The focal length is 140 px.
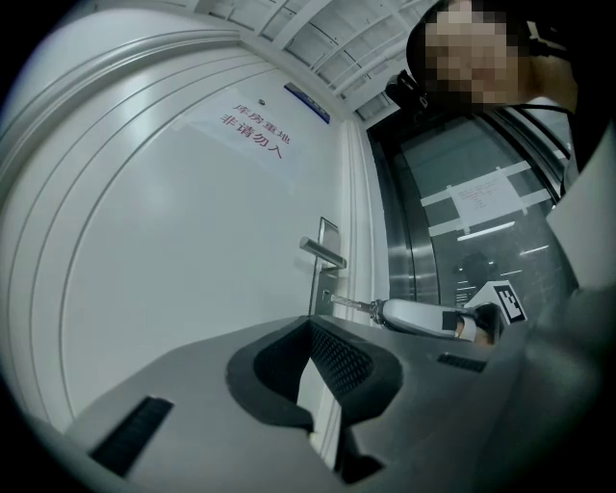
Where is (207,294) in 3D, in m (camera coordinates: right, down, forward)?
(-0.156, 0.074, 0.191)

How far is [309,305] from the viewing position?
1.014 ft

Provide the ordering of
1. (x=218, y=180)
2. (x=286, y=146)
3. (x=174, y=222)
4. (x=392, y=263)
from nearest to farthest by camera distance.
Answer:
(x=174, y=222) < (x=218, y=180) < (x=286, y=146) < (x=392, y=263)

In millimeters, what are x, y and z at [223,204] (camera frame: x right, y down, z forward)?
(-155, -76, 237)

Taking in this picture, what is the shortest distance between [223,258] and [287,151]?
13.50 inches

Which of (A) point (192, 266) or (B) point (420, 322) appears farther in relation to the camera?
(A) point (192, 266)

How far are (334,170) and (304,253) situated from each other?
1.244ft

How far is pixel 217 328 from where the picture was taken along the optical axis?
0.611 feet

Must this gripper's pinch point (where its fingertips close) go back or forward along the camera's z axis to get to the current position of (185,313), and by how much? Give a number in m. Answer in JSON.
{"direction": "forward", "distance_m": 0.053}

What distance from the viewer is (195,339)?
6.36 inches

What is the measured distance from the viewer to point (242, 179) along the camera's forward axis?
270mm

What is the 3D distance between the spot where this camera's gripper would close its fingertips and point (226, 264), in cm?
18.4

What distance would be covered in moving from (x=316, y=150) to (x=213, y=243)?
0.47 metres

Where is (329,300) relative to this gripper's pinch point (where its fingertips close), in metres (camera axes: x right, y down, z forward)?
(0.041, 0.078, 0.223)

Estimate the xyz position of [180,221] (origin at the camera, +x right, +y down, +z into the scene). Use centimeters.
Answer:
(-20.3, -3.8, 18.4)

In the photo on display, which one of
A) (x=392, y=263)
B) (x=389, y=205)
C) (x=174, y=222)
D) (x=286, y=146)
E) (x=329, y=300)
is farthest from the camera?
(x=389, y=205)

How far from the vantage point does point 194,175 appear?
208 mm

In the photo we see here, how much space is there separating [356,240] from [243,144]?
0.40 meters

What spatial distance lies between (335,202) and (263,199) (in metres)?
0.26

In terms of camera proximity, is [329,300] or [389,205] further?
[389,205]

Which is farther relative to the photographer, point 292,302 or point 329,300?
point 329,300

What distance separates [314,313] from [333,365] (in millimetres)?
238

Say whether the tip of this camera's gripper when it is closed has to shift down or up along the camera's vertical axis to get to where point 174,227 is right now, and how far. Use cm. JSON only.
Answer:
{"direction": "up", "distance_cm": 8.2}

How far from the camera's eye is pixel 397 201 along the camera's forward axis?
2.195 ft

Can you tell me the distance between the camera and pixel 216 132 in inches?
9.59

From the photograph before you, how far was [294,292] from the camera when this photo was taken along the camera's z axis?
293mm

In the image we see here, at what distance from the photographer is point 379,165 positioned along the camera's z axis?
841 mm
